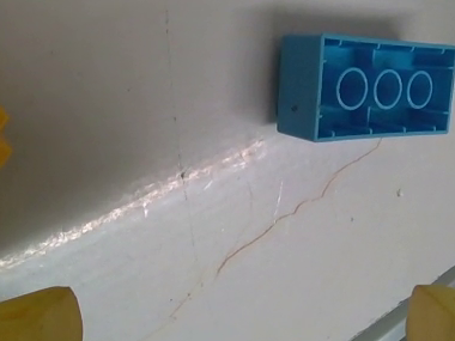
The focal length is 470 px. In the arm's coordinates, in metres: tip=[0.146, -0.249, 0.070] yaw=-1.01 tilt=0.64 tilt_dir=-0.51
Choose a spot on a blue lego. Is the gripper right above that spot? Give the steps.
Blue lego: pixel (347, 87)
Spot straight below the gripper: (141, 229)
Offset right in the picture ≈ 0.063 m
Offset up in the picture ≈ 0.041 m
Picture right, in the arm's axes = (cos(yaw), sin(yaw)) = (cos(-1.01), sin(-1.01)) = (0.532, -0.847)
Picture up, in the arm's axes = (-sin(yaw), cos(yaw)) = (0.847, 0.532)
Move = offset right × picture right + offset up × picture up = 0.063 × (0.532, -0.847) + 0.041 × (0.847, 0.532) = (0.068, -0.032) m
Goal = tip + move = (0.146, -0.249) + (0.068, -0.032) = (0.214, -0.281) m
Length of the move = √(0.068² + (-0.032)²) = 0.075 m
Lined up (within 0.02 m)? 0.075 ≥ 0.02, so no
